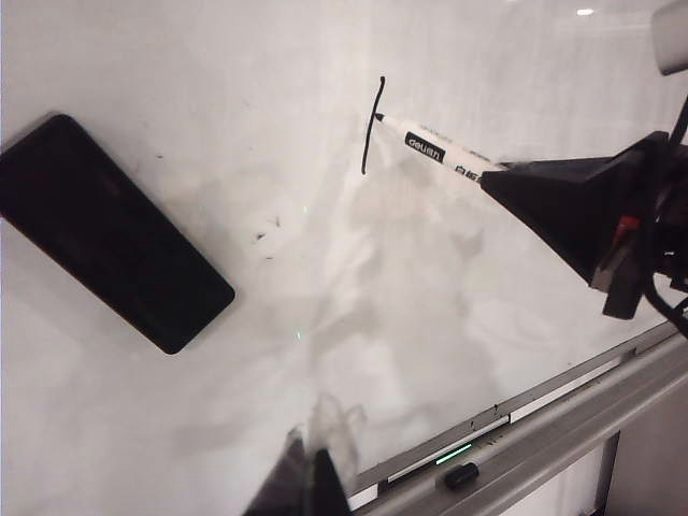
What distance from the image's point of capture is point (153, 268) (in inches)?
9.65

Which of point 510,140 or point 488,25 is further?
point 510,140

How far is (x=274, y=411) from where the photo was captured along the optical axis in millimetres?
342

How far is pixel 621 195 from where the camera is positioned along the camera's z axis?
0.21 meters

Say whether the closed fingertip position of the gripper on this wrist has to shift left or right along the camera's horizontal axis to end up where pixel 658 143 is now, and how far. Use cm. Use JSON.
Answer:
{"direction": "right", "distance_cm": 14.8}

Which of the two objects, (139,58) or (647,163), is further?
(139,58)

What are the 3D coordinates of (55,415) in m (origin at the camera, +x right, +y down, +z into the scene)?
(-0.157, 0.082, 0.258)

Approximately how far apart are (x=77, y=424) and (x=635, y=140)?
56.7 centimetres

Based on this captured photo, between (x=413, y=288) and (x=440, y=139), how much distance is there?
0.14 meters

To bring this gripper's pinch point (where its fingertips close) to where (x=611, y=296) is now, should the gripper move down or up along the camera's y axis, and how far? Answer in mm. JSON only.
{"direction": "up", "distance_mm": 25}

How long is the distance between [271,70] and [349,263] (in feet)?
0.45

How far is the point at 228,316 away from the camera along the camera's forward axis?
30.0 cm

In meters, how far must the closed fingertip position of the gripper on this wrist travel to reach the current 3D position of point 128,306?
0.18

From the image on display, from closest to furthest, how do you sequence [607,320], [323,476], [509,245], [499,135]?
1. [323,476]
2. [499,135]
3. [509,245]
4. [607,320]

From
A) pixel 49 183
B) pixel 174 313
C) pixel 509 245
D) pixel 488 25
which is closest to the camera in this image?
pixel 49 183

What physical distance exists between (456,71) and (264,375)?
0.834 ft

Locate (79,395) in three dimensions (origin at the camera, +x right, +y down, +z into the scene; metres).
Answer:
(-0.146, 0.072, 0.261)

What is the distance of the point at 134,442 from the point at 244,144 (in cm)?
18.5

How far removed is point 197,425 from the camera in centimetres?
30.9

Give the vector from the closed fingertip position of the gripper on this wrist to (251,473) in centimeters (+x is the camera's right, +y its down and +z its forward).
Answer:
(-6.3, 11.4, 25.1)

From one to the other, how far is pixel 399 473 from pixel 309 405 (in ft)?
0.46

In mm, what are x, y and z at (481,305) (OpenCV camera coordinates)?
(118, 43, 450)

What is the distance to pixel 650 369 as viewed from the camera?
665mm

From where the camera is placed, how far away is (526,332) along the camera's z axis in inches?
20.08

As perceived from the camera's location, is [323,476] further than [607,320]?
No

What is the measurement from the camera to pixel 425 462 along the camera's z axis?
1.515ft

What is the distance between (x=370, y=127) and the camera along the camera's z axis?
32.3 centimetres
